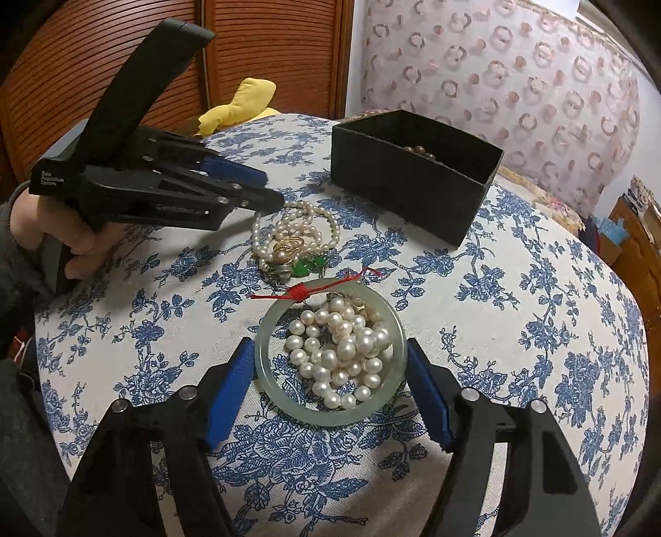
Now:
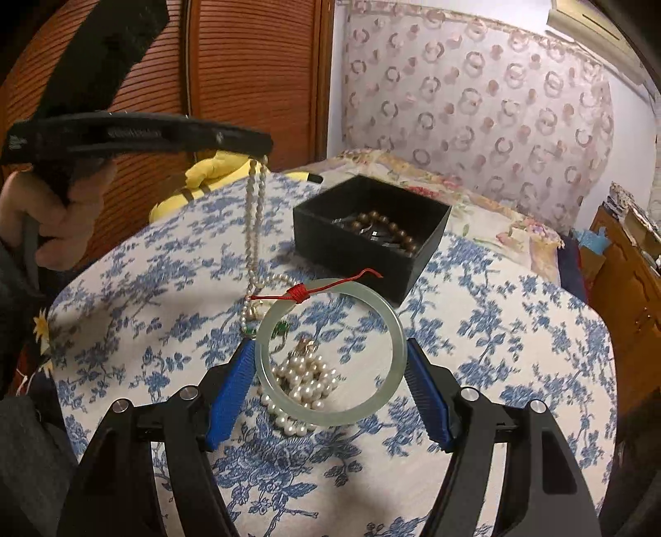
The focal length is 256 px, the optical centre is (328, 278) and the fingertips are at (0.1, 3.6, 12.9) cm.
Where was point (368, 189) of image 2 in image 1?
[411, 125]
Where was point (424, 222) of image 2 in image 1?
[477, 162]
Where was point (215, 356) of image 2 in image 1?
[226, 298]
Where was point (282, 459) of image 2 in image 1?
[320, 444]
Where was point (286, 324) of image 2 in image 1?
[325, 257]
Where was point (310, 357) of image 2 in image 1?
[357, 300]
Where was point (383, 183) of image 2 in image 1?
[428, 119]
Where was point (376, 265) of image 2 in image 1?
[432, 197]
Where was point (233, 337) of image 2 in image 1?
[251, 274]
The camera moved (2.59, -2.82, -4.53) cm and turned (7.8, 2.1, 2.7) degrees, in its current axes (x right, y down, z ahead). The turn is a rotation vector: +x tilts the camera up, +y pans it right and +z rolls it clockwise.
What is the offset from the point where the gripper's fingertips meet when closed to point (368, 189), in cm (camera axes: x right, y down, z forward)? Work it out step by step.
Match in image 1: (411, 125)
Lens distortion: too large to triangulate
Depth by eye ≈ 31.2 cm
Right of the camera ≈ 5.1 cm
Down from the camera ≈ -11.5 cm
From the fingertips = (right, down, depth) - fingertips = (5.1, -11.5, 31.2) - (0.1, 3.6, 12.9) = (5.0, -15.1, 18.3) cm
Between the fingers? no
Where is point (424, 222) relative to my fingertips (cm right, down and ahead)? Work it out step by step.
Match in image 1: (477, 162)
Lens distortion: too large to triangulate
Depth by eye ≈ 28.7 cm
Right of the camera ≈ 11.5 cm
Down from the camera ≈ -6.8 cm
From the fingertips = (right, down, depth) - fingertips = (11.5, -6.8, 28.7) - (0.1, 3.6, 12.9) = (11.4, -10.4, 15.8) cm
Between the fingers? no
